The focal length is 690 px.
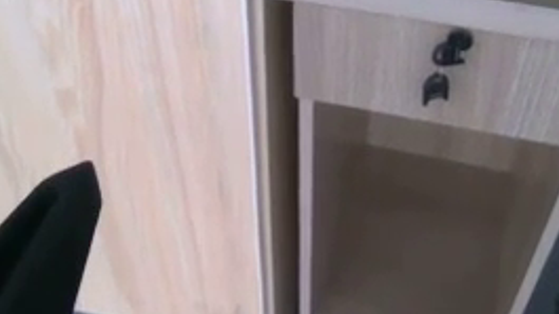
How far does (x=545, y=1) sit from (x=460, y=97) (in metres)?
0.12

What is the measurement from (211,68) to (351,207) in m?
0.52

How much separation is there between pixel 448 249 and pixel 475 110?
1.576ft

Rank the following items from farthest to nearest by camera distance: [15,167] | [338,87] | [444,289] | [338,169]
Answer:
1. [444,289]
2. [338,169]
3. [15,167]
4. [338,87]

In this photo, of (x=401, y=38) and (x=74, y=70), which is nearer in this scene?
(x=401, y=38)

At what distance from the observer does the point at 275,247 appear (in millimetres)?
871

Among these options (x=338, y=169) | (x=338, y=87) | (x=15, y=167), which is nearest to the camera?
(x=338, y=87)

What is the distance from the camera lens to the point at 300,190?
81.3cm

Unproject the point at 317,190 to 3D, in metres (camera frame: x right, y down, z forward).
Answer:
(0.046, 0.044, 0.846)

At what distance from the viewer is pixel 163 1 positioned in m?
0.65

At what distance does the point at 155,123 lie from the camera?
75.7cm

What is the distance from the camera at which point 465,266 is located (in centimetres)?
106.6

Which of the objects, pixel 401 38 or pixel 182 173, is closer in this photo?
pixel 401 38

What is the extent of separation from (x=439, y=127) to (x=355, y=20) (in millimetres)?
578

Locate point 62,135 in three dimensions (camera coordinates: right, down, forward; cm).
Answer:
(-24.9, -2.2, 80.6)

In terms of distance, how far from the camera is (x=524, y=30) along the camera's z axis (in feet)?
1.88

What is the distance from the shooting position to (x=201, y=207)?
2.738 feet

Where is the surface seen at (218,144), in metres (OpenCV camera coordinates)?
(-0.066, -0.011, 0.756)

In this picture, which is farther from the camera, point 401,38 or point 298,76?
point 298,76

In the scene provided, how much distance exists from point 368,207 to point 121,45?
0.57 m

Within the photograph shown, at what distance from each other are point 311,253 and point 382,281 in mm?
211

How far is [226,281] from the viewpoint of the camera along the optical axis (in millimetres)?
925

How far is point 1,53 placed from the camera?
74.4 centimetres
